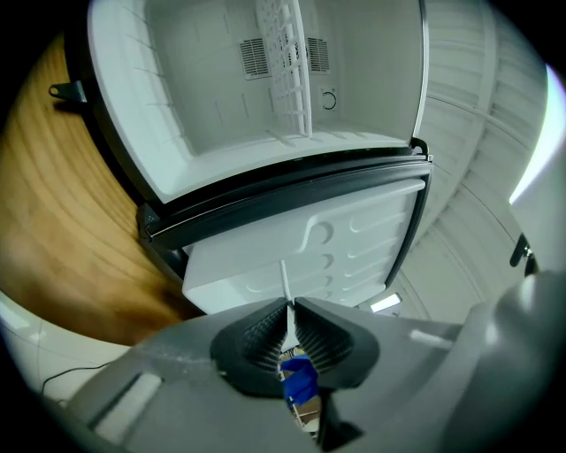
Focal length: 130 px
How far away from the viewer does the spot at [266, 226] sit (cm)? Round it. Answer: ~14 cm.
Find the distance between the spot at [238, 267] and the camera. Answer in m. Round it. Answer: ~0.11 m.
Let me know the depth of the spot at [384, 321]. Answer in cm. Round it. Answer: ~5 cm.
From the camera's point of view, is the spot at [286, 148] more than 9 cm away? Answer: Yes.
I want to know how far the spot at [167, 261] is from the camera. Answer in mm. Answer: ~126 mm.
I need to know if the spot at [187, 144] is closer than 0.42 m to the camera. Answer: Yes.
